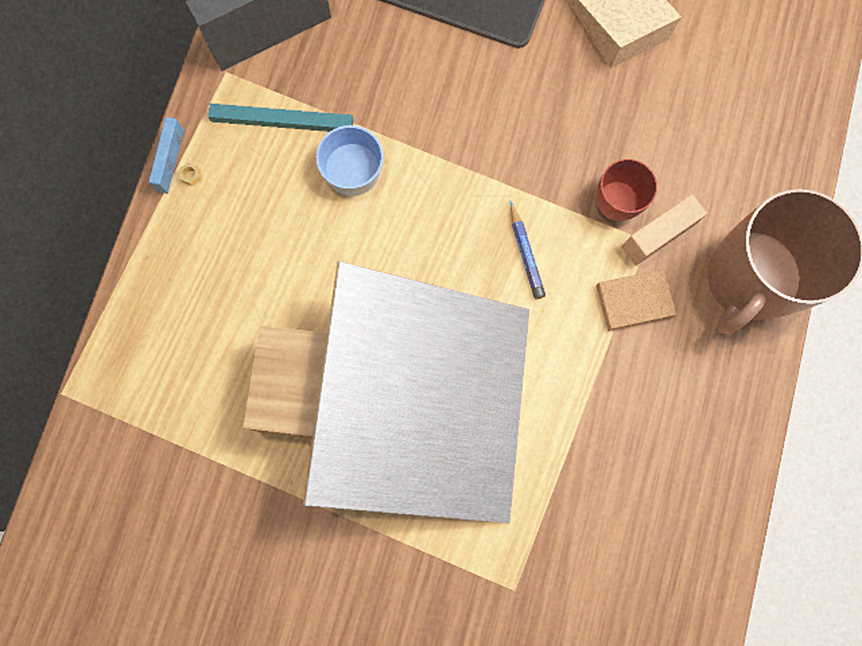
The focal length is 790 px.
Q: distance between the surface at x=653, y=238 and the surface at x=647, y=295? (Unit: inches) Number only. 2
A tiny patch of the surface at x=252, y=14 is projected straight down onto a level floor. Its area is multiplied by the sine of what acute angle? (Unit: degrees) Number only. 0
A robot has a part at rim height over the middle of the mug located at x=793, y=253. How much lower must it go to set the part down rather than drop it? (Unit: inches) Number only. 3
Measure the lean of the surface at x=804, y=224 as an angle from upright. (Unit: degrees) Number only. 3
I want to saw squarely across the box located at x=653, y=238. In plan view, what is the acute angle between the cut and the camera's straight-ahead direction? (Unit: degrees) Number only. 35
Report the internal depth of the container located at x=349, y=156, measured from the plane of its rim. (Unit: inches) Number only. 1
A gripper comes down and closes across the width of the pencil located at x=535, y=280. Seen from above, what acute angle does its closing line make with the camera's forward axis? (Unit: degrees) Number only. 75
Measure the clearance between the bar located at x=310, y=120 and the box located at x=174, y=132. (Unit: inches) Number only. 1
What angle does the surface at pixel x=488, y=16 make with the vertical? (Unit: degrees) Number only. 90
